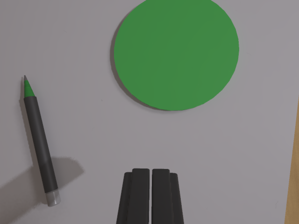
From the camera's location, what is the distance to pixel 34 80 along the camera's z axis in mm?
176

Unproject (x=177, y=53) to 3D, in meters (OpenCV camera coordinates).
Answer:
(0.023, -0.048, 0.159)

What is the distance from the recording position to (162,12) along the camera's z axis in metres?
0.16

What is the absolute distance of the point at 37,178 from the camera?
0.541 feet

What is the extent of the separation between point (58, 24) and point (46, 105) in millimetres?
76

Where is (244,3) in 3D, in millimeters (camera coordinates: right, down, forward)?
(78, -89, 161)

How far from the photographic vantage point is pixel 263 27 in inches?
6.19

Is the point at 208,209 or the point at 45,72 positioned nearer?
the point at 208,209

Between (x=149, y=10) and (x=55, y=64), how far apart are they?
0.10 metres

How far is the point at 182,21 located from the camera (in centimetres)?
16.1

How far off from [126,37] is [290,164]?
6.34 inches

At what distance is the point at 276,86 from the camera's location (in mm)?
151

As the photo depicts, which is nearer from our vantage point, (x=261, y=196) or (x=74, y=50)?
(x=261, y=196)

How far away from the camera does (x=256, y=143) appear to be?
14.8 centimetres

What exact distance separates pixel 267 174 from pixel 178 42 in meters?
0.12

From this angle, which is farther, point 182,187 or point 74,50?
point 74,50

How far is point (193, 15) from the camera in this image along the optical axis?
0.16 metres

